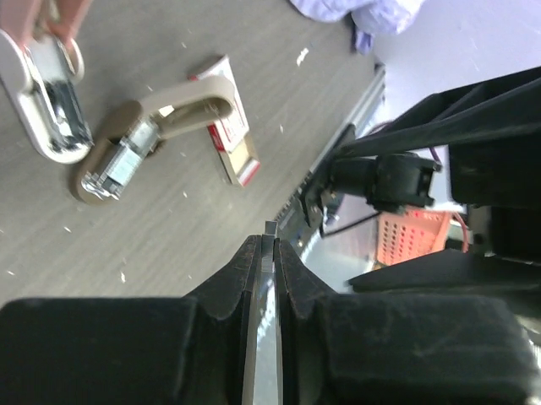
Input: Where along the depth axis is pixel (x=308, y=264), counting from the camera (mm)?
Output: 539 millimeters
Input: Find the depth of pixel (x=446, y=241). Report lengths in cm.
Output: 83.1 centimeters
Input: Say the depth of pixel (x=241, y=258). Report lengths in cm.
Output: 11.1 centimeters
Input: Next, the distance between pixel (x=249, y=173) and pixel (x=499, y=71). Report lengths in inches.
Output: 21.7 inches
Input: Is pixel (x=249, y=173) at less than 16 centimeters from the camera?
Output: nope
